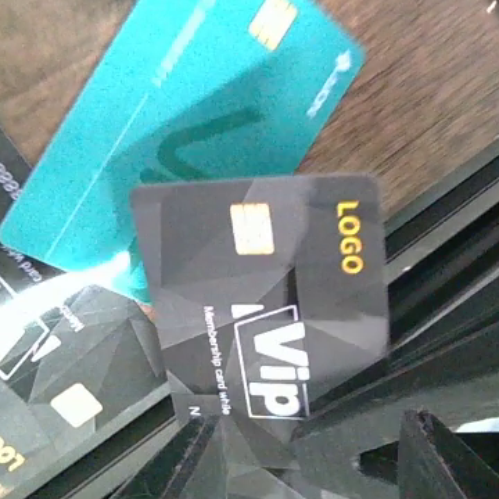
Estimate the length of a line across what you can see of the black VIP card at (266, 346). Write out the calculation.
Real size: about 5.1 cm
Endpoints: (162, 352), (385, 340)
Apparent size = sqrt((385 - 162)^2 + (352 - 340)^2) = 223 px
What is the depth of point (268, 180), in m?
0.108
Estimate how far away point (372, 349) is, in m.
0.117
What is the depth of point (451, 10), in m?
0.152
